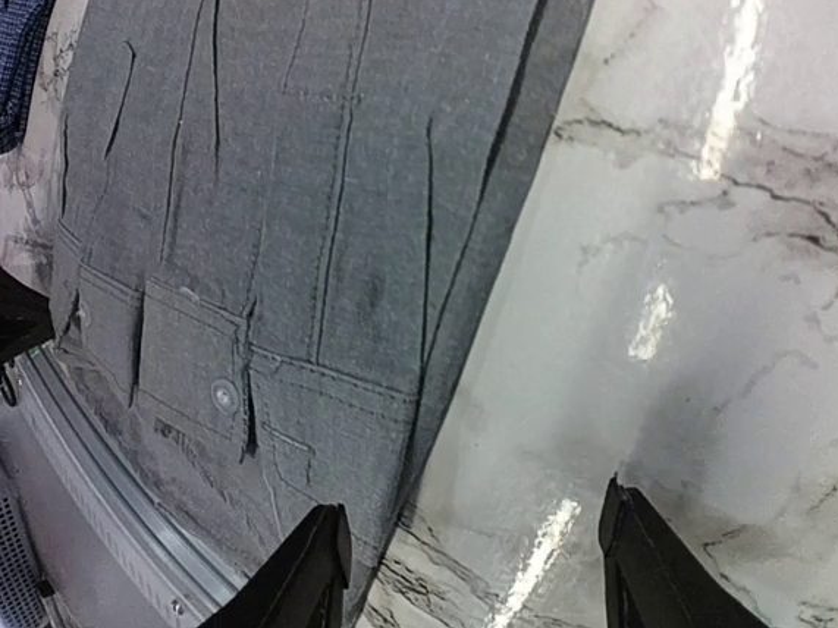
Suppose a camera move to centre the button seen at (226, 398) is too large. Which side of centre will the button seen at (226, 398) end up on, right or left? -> Right.
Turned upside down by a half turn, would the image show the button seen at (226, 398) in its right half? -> Yes.
